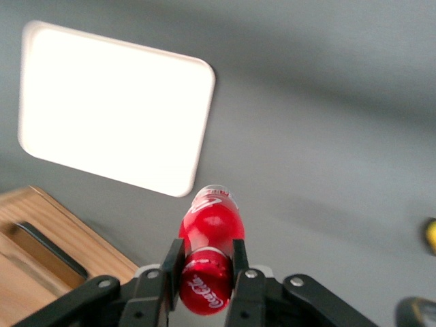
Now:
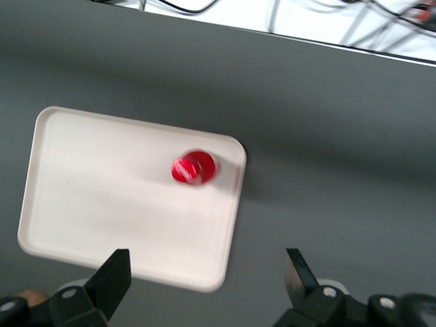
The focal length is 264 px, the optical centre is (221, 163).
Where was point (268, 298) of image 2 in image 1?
hidden
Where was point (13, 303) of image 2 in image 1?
on the gripper
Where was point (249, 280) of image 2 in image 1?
hidden
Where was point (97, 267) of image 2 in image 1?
[85, 171]
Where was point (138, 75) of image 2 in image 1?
out of view
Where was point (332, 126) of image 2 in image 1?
[301, 52]
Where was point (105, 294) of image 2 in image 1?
on the gripper
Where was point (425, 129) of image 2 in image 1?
[396, 59]
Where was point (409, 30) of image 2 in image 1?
out of view
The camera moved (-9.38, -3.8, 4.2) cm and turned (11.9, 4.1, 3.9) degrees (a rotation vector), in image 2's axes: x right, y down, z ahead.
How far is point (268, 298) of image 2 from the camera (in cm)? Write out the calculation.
Same point in image 1: hidden, so can't triangulate
Depth by eye ~ 44.9 cm
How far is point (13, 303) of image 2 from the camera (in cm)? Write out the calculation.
Same point in image 1: it moves with the camera, so can't triangulate
Depth by eye ~ 9.1 cm
